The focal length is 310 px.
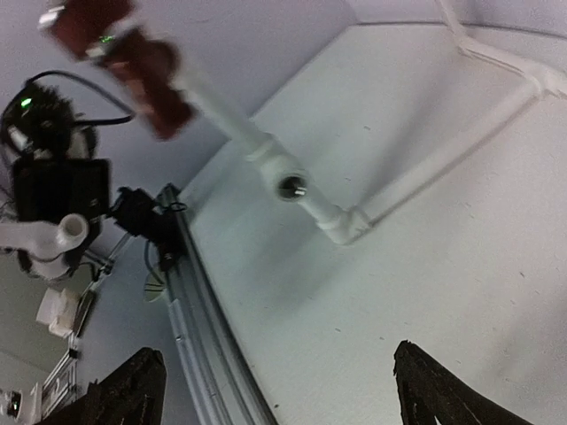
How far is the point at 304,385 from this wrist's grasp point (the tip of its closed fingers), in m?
0.25

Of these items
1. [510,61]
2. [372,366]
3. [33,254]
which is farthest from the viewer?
[510,61]

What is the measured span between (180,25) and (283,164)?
59.6cm

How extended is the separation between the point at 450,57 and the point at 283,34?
1.490 ft

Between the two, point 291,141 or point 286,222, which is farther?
point 291,141

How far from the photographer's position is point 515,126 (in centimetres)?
29.3

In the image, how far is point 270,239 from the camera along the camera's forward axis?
46.6 centimetres

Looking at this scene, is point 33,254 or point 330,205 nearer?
point 33,254

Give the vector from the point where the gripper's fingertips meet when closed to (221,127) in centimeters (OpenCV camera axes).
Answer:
(-4.8, -12.2, 14.8)

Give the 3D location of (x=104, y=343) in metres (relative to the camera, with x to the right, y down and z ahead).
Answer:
(-0.411, 0.310, 0.605)

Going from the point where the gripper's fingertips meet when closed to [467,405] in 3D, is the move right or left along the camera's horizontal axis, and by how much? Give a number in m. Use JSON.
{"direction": "right", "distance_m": 0.044}

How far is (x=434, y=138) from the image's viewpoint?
371mm

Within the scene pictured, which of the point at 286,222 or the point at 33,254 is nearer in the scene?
the point at 33,254

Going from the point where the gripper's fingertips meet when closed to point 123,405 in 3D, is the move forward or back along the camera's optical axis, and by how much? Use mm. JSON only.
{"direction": "back", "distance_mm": 25}

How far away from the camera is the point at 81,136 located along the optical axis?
23.0 centimetres

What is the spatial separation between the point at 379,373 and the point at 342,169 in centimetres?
29.5

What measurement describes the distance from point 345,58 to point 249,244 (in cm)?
50.2

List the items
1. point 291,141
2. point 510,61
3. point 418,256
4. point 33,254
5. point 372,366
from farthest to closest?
1. point 291,141
2. point 510,61
3. point 418,256
4. point 372,366
5. point 33,254

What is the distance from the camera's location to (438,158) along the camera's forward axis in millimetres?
328

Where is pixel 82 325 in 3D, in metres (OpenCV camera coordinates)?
(-0.577, 0.334, 0.739)

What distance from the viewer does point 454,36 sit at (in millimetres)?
421

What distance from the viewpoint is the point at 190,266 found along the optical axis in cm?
54.6

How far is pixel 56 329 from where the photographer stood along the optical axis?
29.79 inches

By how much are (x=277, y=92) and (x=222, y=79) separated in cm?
15.1

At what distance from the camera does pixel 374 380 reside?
0.26 m

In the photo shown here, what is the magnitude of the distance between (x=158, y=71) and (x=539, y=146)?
0.39 m

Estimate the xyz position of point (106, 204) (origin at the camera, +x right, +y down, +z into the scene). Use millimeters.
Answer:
(-160, -8, 256)
